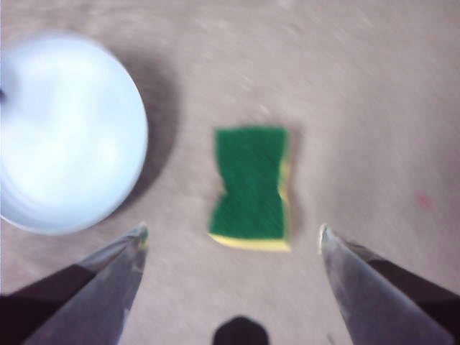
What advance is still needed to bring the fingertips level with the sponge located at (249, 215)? 11.5cm or so.
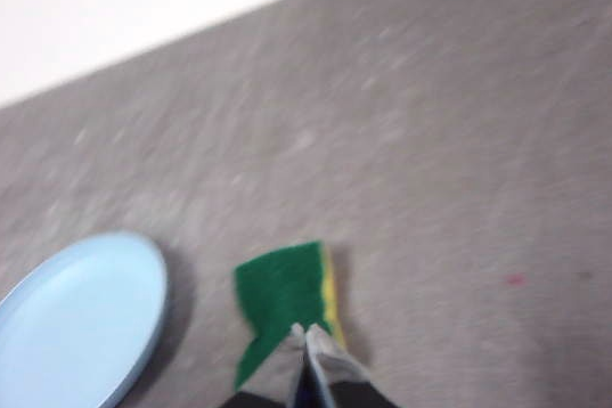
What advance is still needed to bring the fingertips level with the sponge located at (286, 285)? 18.8cm or so.
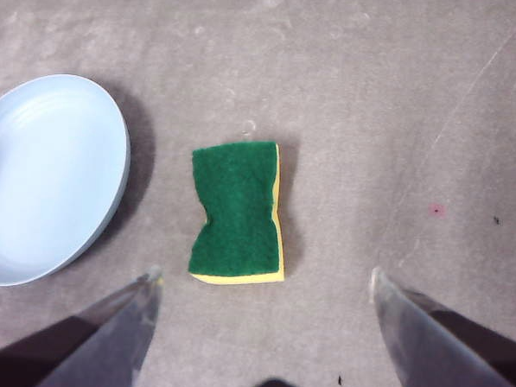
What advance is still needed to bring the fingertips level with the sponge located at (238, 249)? 12.0cm or so.
